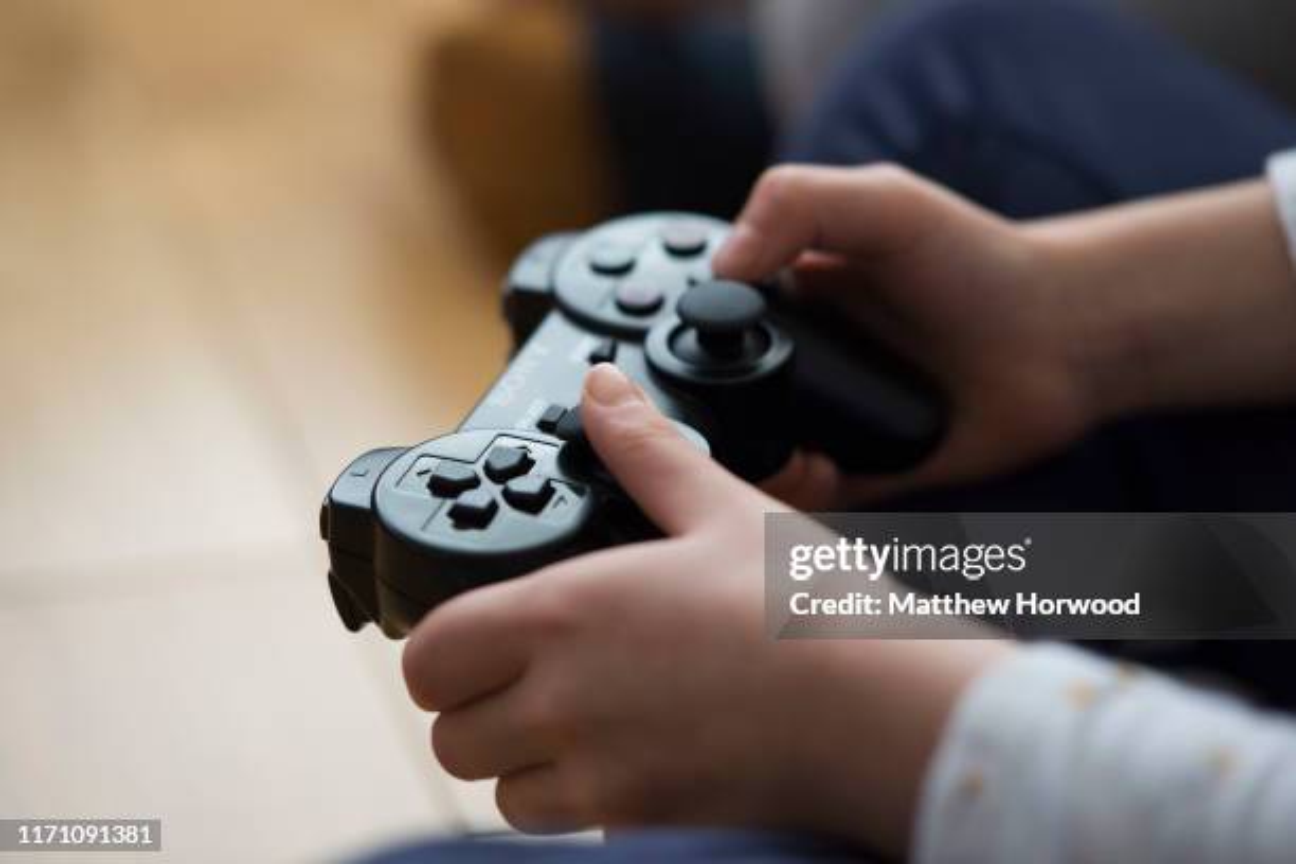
width (the analog stick at pixel 721,325):
2 cm
the black game controller at pixel 541,439 camera distance:
45 cm
the analog stick at pixel 721,325 distance to camera:
47 cm
d(the black game controller at pixel 541,439, the analog stick at pixel 721,325):
5 cm
